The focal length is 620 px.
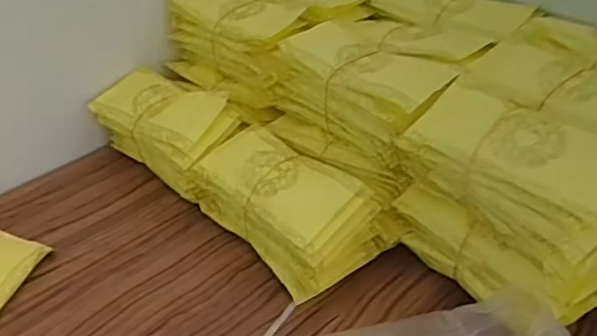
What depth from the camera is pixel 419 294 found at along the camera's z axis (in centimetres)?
58.6

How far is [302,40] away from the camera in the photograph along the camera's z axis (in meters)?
0.636

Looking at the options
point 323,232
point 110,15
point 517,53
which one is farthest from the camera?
point 110,15

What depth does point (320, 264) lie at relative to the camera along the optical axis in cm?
54.8

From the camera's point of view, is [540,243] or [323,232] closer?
[540,243]

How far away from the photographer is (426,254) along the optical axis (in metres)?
0.589

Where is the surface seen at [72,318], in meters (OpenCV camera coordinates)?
(-0.210, 0.141, 0.564)

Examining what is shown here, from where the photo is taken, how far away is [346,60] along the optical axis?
61.6 centimetres

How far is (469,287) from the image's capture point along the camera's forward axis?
56.3cm

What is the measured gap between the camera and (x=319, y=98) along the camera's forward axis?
62.5 cm

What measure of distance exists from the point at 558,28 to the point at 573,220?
25.5cm

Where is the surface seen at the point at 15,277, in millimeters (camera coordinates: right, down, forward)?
(-275, 107, 587)

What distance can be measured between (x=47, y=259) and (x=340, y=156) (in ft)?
1.043

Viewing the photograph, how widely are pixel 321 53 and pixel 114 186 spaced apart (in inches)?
11.56

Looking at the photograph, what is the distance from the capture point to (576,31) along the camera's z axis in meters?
0.617

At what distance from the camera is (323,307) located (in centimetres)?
56.7

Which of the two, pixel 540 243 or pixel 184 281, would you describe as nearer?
pixel 540 243

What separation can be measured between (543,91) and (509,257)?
6.26 inches

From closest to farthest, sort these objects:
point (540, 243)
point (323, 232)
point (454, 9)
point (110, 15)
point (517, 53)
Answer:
1. point (540, 243)
2. point (323, 232)
3. point (517, 53)
4. point (454, 9)
5. point (110, 15)

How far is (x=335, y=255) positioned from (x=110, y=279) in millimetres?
227

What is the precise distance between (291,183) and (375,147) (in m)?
0.087

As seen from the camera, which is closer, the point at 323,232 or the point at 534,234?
the point at 534,234

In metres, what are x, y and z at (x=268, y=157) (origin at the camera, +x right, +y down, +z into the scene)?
(-0.030, -0.010, 0.615)
